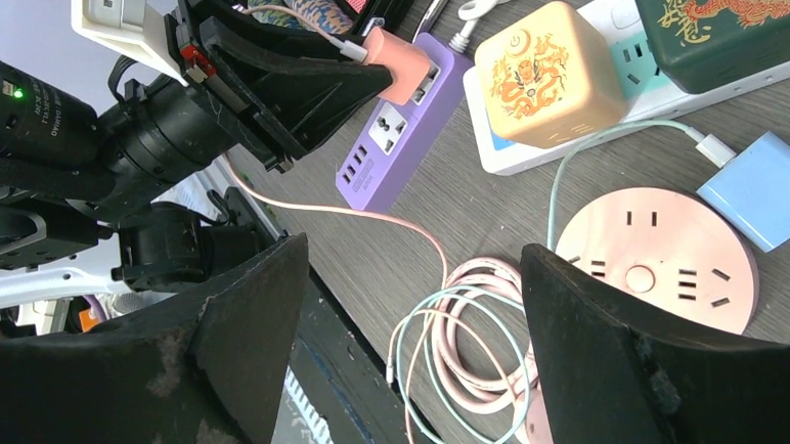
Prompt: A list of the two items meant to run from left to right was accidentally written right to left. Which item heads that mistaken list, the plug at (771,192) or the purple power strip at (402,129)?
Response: The plug.

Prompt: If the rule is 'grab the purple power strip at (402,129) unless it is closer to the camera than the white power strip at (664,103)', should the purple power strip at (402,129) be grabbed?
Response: Yes.

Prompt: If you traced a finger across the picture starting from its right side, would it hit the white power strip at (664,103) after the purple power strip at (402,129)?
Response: No.

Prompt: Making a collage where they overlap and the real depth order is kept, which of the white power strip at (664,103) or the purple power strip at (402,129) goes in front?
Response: The white power strip.

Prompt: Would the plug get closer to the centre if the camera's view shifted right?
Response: Yes.

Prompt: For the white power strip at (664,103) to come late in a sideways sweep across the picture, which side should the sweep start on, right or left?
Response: Left.

